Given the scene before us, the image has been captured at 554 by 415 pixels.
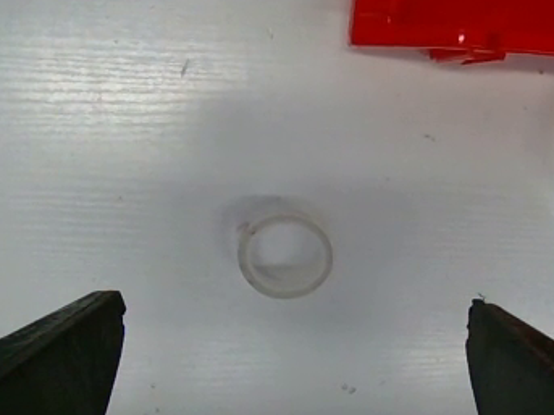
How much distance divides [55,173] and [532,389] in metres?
0.30

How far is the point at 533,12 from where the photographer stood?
0.36m

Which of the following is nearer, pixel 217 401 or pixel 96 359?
pixel 96 359

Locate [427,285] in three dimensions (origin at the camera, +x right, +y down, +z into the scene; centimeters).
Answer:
(9.2, 4.7, 38.0)

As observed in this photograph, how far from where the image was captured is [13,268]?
0.35 metres

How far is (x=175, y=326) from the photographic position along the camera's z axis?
36.8cm

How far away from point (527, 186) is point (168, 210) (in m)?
0.21

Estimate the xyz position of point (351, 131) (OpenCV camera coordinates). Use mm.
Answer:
(43, -43, 362)

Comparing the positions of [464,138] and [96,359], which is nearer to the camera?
[96,359]

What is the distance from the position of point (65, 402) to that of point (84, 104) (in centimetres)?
25.3

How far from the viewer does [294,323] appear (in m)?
0.38

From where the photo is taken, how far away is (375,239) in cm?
37.2

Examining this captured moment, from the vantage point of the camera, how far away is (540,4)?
35.9 centimetres

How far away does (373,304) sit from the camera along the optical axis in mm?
378

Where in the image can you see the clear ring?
(285, 252)

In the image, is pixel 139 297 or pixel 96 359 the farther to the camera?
pixel 139 297

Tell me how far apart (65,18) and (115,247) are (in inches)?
4.84

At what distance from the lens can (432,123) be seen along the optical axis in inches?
14.40
